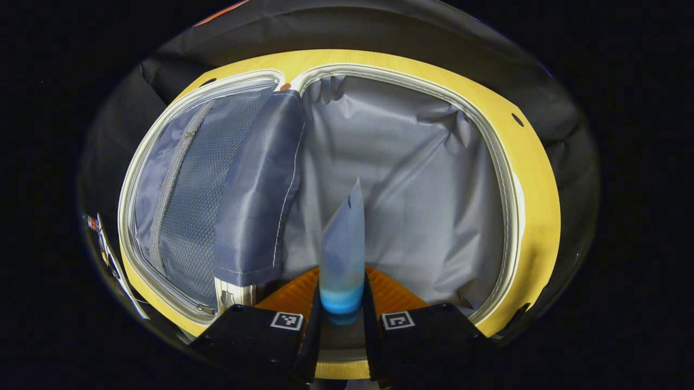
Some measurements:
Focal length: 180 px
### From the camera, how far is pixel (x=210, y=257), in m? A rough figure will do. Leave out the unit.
0.09

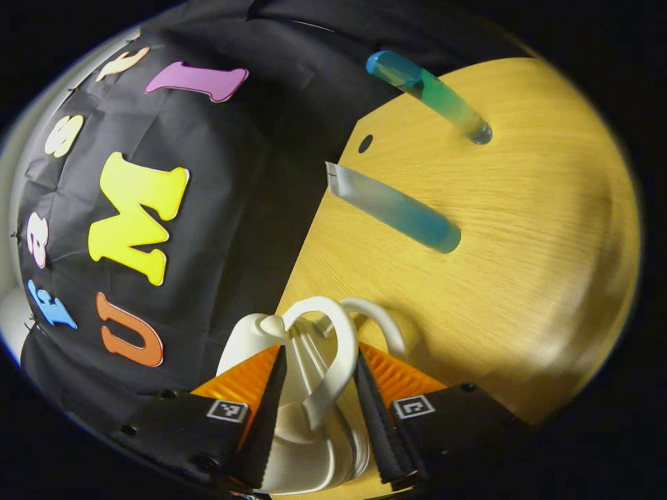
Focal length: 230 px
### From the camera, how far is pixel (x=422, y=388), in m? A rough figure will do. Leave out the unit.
0.08

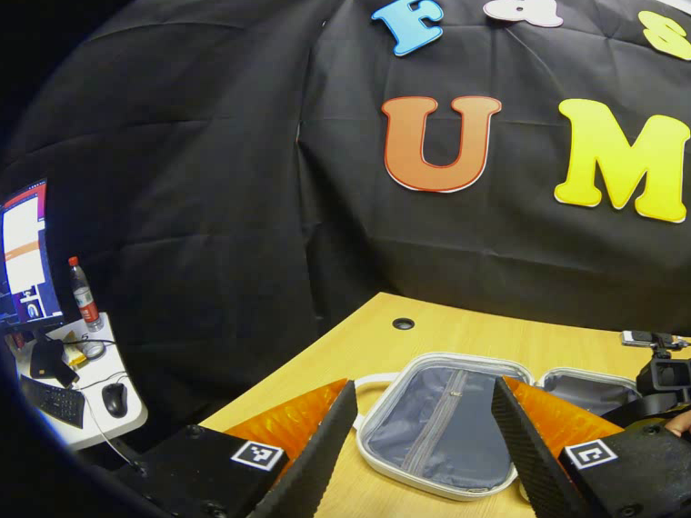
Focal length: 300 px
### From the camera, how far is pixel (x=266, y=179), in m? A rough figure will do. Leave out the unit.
0.73

